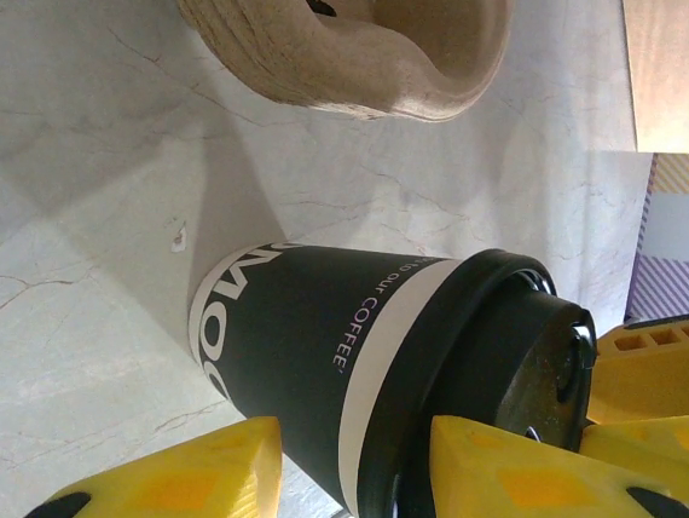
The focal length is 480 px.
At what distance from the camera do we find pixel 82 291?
15.2 centimetres

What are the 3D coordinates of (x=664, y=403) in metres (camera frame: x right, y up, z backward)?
(0.116, -0.052, -0.168)

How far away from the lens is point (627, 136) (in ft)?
1.588

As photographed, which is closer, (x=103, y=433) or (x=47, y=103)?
(x=47, y=103)

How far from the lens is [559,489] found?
66mm

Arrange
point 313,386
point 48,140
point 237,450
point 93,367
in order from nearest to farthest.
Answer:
1. point 237,450
2. point 313,386
3. point 48,140
4. point 93,367

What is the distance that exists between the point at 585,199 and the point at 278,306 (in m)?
0.389

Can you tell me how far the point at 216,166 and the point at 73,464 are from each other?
11.4 centimetres

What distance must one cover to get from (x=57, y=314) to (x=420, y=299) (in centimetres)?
11.4

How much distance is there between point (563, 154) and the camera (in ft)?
1.261

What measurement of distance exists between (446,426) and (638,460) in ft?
0.258

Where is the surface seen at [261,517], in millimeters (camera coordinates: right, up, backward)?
(-13, -42, -76)

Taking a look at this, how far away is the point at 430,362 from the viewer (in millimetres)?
101

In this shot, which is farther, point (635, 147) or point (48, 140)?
point (635, 147)

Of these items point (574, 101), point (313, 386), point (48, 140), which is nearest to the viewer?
point (313, 386)

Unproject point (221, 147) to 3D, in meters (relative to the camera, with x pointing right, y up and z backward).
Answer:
(-0.045, 0.041, -0.176)

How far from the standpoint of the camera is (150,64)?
15.4 cm

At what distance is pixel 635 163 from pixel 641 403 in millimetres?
438

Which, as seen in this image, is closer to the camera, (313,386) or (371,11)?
(313,386)

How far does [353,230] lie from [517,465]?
170 mm

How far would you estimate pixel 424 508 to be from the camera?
0.102 m

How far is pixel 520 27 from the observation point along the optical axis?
0.304m

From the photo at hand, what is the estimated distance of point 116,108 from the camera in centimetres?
14.9
